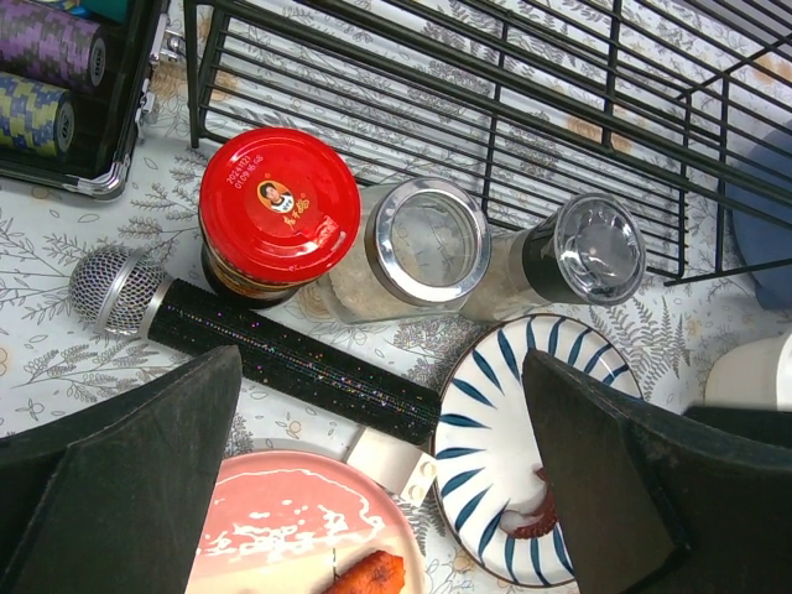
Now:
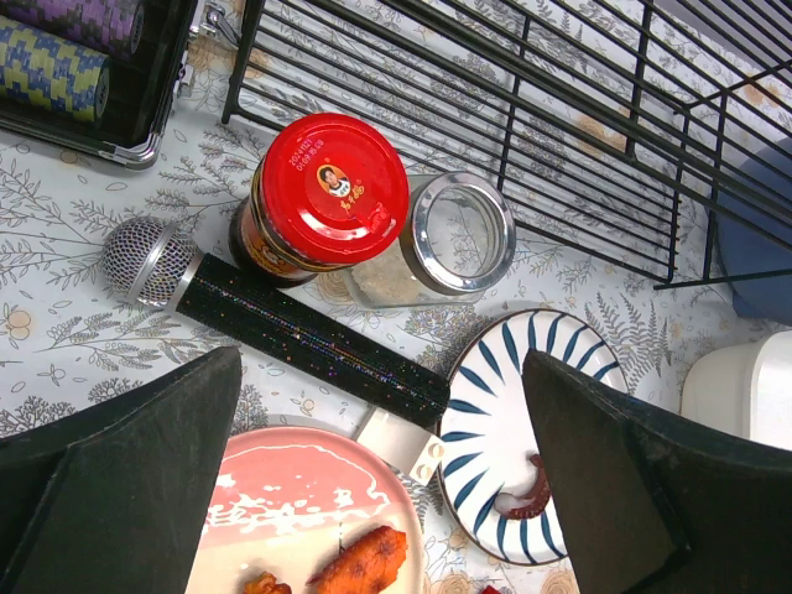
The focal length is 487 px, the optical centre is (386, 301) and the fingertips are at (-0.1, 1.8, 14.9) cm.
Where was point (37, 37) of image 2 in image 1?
out of view
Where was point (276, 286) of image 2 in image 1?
[250, 307]
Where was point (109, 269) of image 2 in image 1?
[75, 300]
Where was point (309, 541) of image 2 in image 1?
[301, 569]
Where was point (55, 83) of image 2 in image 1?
[13, 121]
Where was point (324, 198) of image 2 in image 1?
[265, 215]
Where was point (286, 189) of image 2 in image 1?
[224, 209]
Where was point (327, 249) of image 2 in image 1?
[272, 267]
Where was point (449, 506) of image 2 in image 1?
[450, 527]
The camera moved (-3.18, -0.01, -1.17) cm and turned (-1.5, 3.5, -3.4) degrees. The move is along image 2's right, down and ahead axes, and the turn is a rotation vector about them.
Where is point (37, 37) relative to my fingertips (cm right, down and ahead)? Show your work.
Same point in image 1: out of view, so can't triangulate
Depth by eye ≈ 24.0 cm
Right of the camera ≈ -17.4 cm
Down from the camera ≈ -13.2 cm
From the fingertips = (right, down, depth) - fingertips = (-17.4, -13.2, 24.0) - (-0.1, 1.8, 14.9) = (-17.3, -15.0, 9.1) cm
Between the fingers? no
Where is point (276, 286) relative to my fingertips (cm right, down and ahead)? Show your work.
Same point in image 1: (250, 307)
Lens distortion: small
Without the rotation = (250, 307) rotated by (1.5, -3.5, 3.4) degrees = (218, 285)
Disparity in x = 218 - 276 = -58 px
Pixels from centre = 218 - 386 = -168 px
Depth = (focal length * move right - pixels from centre * move ahead) / disparity = (487 * (-3.18) - (-168) * (-1.17)) / (-58) = (-1548.66 - 196.56) / (-58) = -1745.22 / (-58) = 30.1 cm
Right of the camera = (x - centre x) * depth / focal length = (276 - 386) * 30.1 / 487 = -6.8 cm
Down from the camera = (y - centre y) * depth / focal length = (286 - 301) * 30.1 / 487 = -0.9 cm
From the fingertips = (right, down, depth) - fingertips = (-6.8, -0.9, 30.1) - (-0.1, 1.8, 14.9) = (-6.7, -2.7, 15.2) cm
Between the fingers? no
